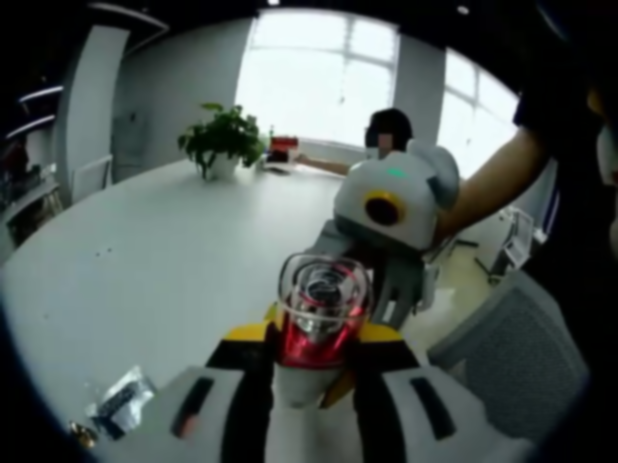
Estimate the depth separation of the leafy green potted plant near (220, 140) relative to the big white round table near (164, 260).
About 38.7cm further away.
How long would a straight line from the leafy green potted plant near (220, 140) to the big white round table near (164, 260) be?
About 56.9cm, straight-line.
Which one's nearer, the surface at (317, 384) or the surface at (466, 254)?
The surface at (317, 384), by the look of it.
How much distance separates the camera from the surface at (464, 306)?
Depth: 131.3cm.
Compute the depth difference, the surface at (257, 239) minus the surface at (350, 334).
The surface at (257, 239) is 33.2cm farther back.
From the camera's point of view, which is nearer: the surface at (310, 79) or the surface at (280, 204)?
The surface at (280, 204) is nearer the lens.
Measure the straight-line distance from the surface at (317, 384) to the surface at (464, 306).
approx 188.1cm
